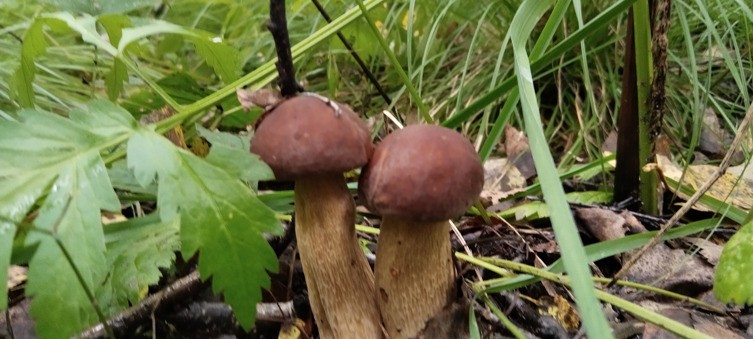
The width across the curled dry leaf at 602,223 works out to 17 mm.
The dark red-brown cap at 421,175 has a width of 43 mm.
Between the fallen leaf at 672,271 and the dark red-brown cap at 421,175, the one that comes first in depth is the dark red-brown cap.
